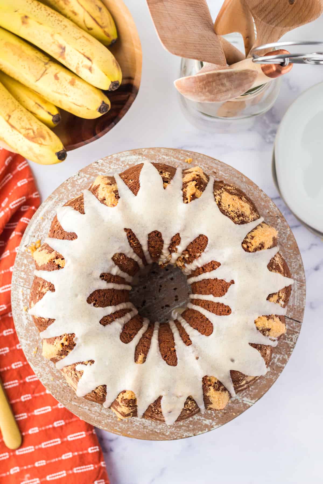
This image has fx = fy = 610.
Seen from the camera, the glass jar located at (227,108) lies at a depth of 61.9cm.
The Euclidean distance from the banana bundt cake located at (196,328) to the round cake stand located at (57,378) measures 16.4cm.
The banana bundt cake located at (196,328) has a depth from the camera of 56.9cm.
